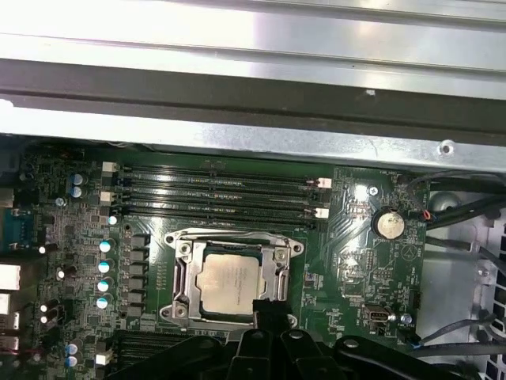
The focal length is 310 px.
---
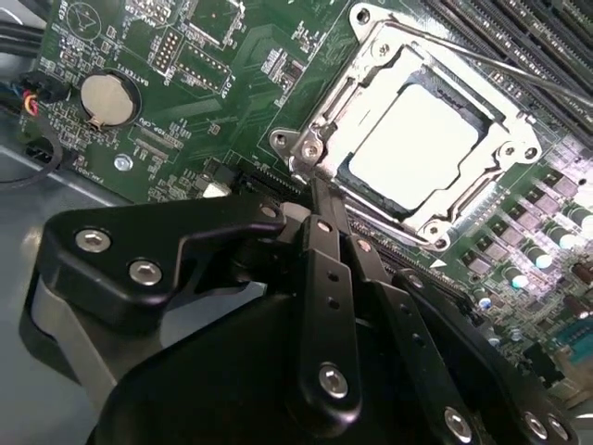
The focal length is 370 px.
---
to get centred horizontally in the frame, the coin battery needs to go right.
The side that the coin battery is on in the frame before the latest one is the right.
